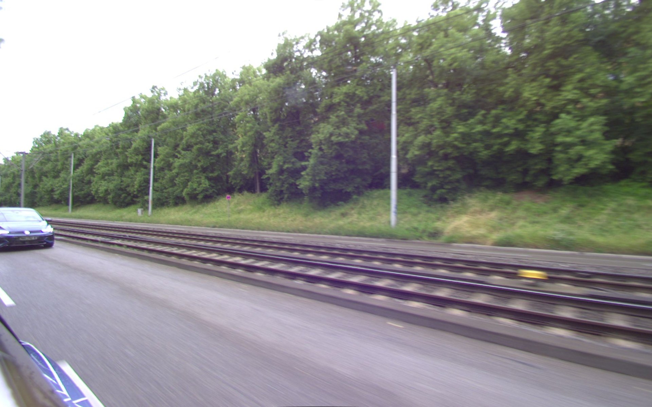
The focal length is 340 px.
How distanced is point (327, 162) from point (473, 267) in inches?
725

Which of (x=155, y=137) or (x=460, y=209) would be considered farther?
(x=155, y=137)

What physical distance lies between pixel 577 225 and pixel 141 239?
21.8m

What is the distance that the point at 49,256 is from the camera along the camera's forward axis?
34.4 ft

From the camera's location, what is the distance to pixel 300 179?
3021 cm

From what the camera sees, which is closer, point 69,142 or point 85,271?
point 85,271

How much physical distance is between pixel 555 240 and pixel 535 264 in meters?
7.76

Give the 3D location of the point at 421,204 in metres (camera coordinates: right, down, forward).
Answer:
(6.96, 0.11, 23.38)

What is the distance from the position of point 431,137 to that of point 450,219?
206 inches

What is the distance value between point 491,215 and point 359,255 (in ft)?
37.9

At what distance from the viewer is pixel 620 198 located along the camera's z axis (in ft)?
56.0

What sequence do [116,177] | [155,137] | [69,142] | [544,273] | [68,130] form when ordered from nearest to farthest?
[544,273], [155,137], [116,177], [69,142], [68,130]

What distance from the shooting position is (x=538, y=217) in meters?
18.3

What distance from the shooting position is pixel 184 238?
665 inches

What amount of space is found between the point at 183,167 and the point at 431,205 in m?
29.8

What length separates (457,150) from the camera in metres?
21.4

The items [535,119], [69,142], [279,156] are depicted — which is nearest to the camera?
[535,119]

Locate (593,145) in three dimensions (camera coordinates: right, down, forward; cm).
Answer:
(1359, -278, 1692)

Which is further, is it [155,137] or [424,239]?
[155,137]

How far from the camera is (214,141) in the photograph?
133ft

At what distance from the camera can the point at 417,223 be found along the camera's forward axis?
21.5m

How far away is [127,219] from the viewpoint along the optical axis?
4319 cm

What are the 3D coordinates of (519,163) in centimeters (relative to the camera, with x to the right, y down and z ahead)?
(1214, -229, 2074)
